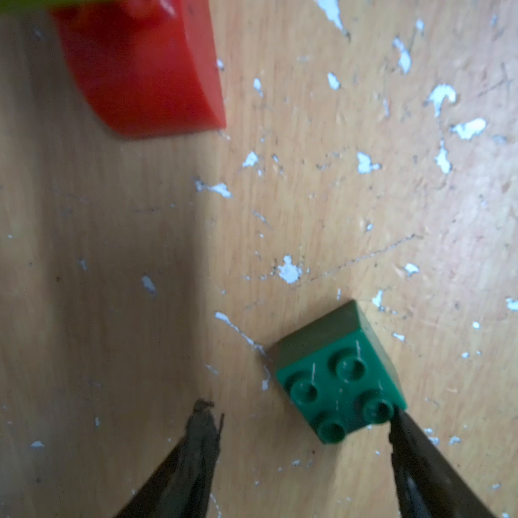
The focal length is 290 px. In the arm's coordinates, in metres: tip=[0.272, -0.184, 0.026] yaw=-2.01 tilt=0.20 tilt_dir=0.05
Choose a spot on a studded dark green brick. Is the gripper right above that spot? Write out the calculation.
Studded dark green brick: pixel (338, 385)
Where the gripper would land: (298, 419)
Error right in the image ≈ 0.013 m
Error up in the image ≈ 0.014 m
Image right, in the arm's axes = (cos(yaw), sin(yaw)) = (cos(-2.01), sin(-2.01)) = (-0.425, -0.905)
Image up, in the arm's axes = (-sin(yaw), cos(yaw)) = (0.905, -0.425)
Move = error right × image right + error up × image up = 0.013 × (-0.425, -0.905) + 0.014 × (0.905, -0.425) = (0.007, -0.018) m
Goal = tip + move = (0.272, -0.184) + (0.007, -0.018) = (0.279, -0.202) m
Length of the move = √(0.007² + (-0.018)²) = 0.019 m
Lined up (within 0.02 m)? 0.019 < 0.02, so yes
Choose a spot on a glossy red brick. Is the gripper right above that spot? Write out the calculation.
Glossy red brick: pixel (142, 77)
Where the gripper would land: (298, 419)
Error right in the image ≈ -0.036 m
Error up in the image ≈ 0.096 m
Image right, in the arm's axes = (cos(yaw), sin(yaw)) = (cos(-2.01), sin(-2.01)) = (-0.425, -0.905)
Image up, in the arm's axes = (-sin(yaw), cos(yaw)) = (0.905, -0.425)
Move = error right × image right + error up × image up = -0.036 × (-0.425, -0.905) + 0.096 × (0.905, -0.425) = (0.102, -0.008) m
Goal = tip + move = (0.272, -0.184) + (0.102, -0.008) = (0.374, -0.192) m
Length of the move = √(0.102² + (-0.008)²) = 0.102 m
Lined up (within 0.02 m)? 0.102 ≥ 0.02, so no
